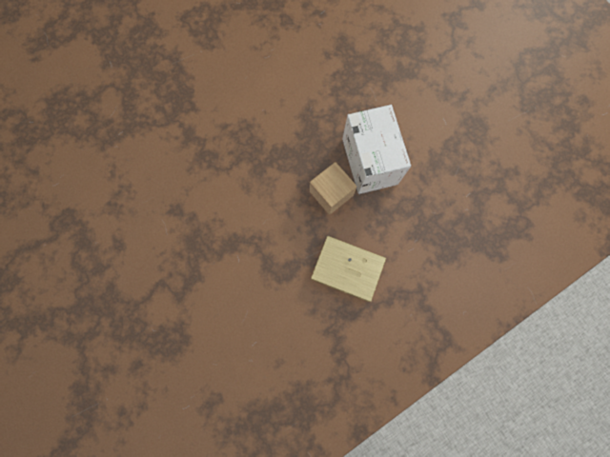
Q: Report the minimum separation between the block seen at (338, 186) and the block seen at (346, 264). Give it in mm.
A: 35 millimetres
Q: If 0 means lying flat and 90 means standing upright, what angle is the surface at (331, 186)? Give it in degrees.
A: 0 deg
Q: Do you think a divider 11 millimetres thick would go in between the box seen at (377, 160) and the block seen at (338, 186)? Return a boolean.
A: false
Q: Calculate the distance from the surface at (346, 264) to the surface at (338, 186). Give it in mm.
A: 105 millimetres
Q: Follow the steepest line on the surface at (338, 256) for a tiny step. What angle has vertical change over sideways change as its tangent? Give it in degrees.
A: 0 deg
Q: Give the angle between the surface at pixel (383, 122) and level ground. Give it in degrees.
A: 0 deg
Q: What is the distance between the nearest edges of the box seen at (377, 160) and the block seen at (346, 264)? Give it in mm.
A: 77 millimetres
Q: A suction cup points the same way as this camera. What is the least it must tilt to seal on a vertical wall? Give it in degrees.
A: 78 deg
